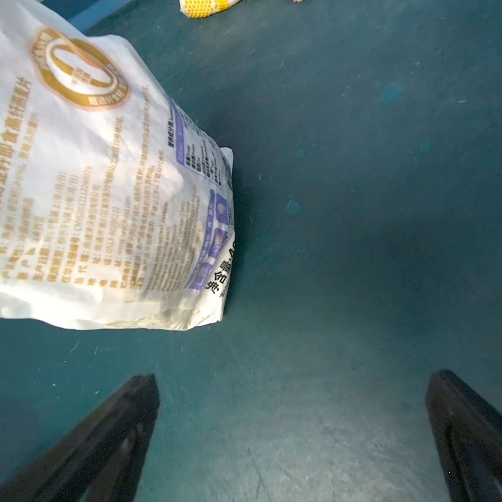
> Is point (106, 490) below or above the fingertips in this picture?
In the picture, point (106, 490) is below the fingertips.
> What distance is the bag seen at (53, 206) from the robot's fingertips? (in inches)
That's about 4.8 inches.
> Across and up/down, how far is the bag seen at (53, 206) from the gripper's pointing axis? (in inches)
It's 3.9 inches to the left and 1.7 inches up in the gripper's frame.
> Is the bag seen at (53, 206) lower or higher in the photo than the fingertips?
The bag seen at (53, 206) is higher in the photo.
